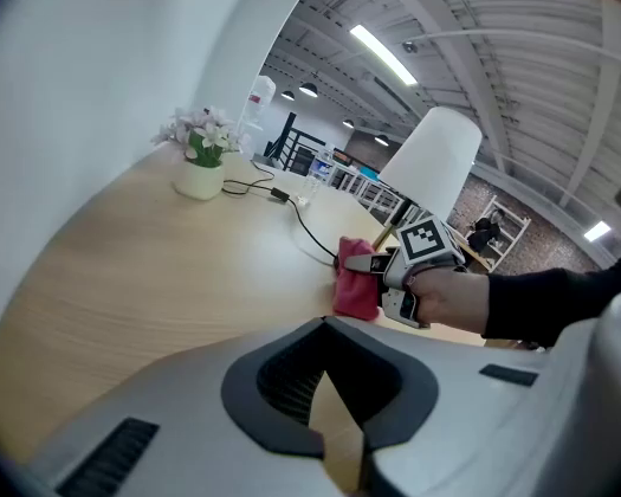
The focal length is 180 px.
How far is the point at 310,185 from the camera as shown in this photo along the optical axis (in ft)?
2.008

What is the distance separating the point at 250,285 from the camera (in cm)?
27.1

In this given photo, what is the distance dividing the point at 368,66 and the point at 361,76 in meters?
1.107

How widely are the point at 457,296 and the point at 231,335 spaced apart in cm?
28.2

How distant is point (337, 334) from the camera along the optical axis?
0.094 metres

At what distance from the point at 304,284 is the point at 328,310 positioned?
0.063m

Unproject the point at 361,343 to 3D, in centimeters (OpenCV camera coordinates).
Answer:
(2.3, 4.5, 7.8)

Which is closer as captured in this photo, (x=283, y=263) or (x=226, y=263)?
(x=226, y=263)

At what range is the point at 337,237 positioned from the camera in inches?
21.28

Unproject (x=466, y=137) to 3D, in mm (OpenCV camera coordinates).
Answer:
(254, -174, 195)

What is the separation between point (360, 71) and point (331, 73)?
34.56 inches

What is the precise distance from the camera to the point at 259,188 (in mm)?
571

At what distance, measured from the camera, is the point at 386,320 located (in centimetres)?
33.2

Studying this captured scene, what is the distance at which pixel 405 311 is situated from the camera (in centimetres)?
23.4

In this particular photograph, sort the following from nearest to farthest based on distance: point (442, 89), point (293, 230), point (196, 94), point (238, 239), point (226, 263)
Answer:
point (226, 263)
point (238, 239)
point (293, 230)
point (196, 94)
point (442, 89)

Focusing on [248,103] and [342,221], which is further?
[248,103]

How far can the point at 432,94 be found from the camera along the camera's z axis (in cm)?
233.2

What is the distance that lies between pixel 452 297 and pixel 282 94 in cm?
649.8

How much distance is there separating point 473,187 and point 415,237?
560.4 cm

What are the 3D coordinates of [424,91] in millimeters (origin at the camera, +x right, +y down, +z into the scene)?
(2335, -3188, 2427)

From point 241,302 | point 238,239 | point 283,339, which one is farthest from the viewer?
point 238,239

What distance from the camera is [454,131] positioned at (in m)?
0.199

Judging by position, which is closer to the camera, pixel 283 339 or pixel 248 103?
pixel 283 339
